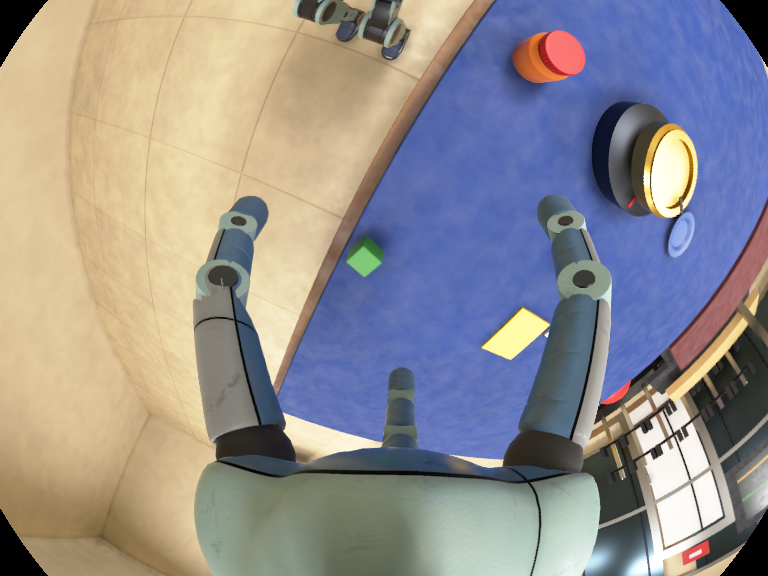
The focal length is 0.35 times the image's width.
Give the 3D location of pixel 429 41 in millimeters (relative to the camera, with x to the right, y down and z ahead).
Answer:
(176, -953, 709)

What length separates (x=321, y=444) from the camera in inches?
114.85

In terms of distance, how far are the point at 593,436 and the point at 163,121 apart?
572.4 cm

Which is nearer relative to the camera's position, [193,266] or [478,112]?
[478,112]

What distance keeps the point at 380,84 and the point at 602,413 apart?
149.90 inches

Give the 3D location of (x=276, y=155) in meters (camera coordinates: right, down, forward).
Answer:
(-0.478, -0.589, 1.020)

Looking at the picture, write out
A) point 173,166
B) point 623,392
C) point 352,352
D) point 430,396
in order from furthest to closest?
point 623,392 → point 173,166 → point 430,396 → point 352,352

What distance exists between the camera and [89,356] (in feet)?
5.77

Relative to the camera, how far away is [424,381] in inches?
25.16

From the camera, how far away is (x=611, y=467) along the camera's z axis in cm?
218.6

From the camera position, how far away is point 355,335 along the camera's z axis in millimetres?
551

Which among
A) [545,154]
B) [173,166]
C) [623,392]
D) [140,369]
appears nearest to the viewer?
[545,154]

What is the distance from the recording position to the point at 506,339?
527mm

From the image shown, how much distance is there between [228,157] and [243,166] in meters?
0.10

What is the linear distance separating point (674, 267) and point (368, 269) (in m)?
0.76

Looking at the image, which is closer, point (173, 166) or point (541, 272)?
point (541, 272)

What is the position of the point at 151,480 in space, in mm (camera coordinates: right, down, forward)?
(-4514, 3738, 2756)

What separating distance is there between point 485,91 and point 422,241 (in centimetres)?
25.0

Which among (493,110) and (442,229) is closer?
(493,110)

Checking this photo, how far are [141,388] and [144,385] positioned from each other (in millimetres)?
348

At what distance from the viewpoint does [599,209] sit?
34.7cm

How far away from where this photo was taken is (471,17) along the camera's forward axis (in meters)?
0.24

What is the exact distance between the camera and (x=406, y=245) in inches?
16.63
